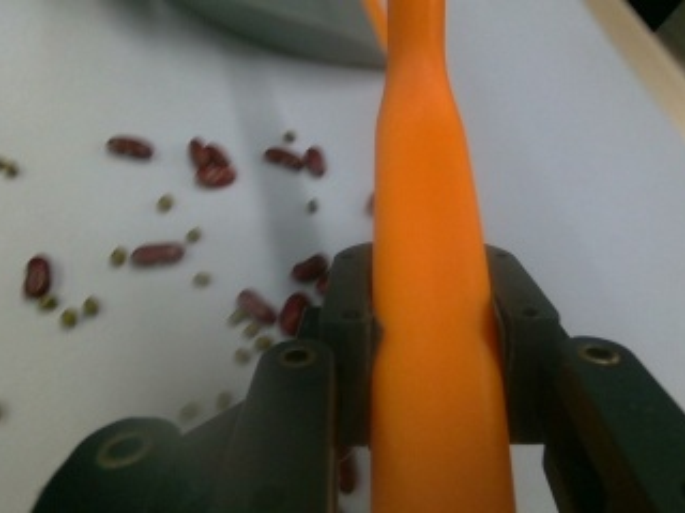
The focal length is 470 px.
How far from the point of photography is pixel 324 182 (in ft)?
0.656

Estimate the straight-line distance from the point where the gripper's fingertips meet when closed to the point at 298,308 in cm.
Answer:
6.4

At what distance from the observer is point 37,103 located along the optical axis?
19.4 centimetres

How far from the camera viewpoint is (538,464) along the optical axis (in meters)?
0.149

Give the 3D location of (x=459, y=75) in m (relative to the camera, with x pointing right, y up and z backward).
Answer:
(0.067, 0.104, -0.263)

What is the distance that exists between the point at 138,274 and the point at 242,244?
3.6cm

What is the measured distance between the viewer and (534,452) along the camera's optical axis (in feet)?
0.499

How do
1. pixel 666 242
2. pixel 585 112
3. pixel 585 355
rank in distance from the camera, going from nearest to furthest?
pixel 585 355 < pixel 666 242 < pixel 585 112

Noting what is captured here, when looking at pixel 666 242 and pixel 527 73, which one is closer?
pixel 666 242

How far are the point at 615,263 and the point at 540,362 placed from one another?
0.164m

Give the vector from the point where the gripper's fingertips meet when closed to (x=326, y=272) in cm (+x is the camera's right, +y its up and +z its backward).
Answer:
(-2.4, 0.0, -6.4)

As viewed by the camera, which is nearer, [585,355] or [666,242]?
[585,355]

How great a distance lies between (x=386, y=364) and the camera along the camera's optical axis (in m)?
0.078

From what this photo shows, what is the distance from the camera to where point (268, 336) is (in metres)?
0.158

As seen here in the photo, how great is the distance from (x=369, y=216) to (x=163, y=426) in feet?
0.465

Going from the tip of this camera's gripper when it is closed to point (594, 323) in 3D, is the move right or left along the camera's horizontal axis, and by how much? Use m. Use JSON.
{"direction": "right", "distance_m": 0.087}

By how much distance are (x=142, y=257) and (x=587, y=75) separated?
28.8cm

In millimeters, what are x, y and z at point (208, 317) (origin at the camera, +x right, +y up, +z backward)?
(-44, -20, -159)

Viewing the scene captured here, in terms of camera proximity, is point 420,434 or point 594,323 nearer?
point 420,434

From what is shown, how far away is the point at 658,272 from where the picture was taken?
0.209 m

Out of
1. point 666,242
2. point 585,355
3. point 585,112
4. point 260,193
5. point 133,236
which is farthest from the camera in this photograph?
point 585,112

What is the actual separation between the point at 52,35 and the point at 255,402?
0.227 m

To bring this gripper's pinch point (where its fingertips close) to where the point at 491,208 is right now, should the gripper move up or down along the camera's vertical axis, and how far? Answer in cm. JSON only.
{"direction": "up", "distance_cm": 2.9}

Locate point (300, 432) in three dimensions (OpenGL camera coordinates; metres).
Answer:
(-0.005, -0.021, -0.056)

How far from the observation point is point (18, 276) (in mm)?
155

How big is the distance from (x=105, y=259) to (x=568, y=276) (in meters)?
0.182

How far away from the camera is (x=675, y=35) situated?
48.59 inches
